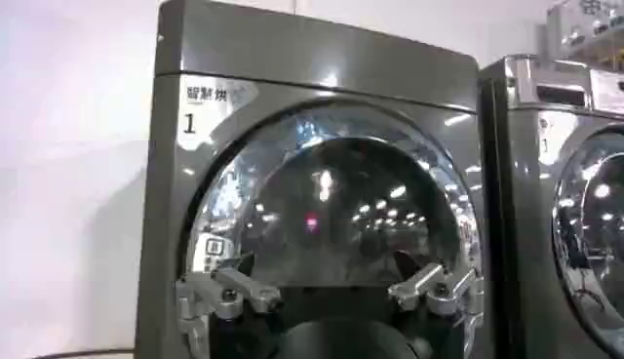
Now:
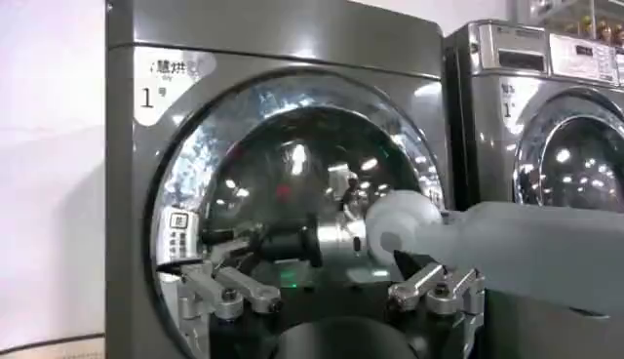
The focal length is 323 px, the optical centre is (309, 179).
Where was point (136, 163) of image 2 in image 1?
[176, 186]
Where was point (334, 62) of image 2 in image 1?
[370, 94]
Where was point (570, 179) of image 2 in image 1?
[611, 217]
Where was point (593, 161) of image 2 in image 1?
out of view
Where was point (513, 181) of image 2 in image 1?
[552, 217]
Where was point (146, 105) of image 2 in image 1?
[189, 131]
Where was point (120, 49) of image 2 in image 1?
[167, 76]
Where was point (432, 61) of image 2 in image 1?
[467, 95]
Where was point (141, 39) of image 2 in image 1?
[188, 68]
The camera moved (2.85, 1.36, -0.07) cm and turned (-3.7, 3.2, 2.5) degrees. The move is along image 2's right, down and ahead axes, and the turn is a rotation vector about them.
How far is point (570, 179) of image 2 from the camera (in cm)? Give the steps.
In image 1: (611, 217)
Lens distortion: small
Without the rotation = (611, 217) rotated by (3.7, -3.2, -2.5) degrees = (579, 183)
Disparity in x = 579 - 570 = 9 px, too small to triangulate
Depth by eye ≈ 91.5 cm
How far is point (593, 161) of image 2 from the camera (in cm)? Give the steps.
In image 1: out of view, so can't triangulate
Depth by eye ≈ 92.7 cm
